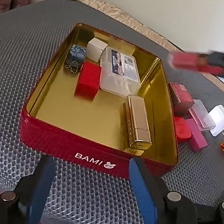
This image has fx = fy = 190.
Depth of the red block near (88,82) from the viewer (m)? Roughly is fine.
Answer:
0.28 m
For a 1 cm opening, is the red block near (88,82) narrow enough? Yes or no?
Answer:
no
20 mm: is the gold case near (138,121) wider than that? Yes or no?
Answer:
yes
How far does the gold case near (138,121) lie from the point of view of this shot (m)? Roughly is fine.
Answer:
0.26 m
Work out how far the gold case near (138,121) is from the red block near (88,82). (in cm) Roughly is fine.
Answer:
9 cm
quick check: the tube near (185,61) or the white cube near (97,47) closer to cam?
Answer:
the tube
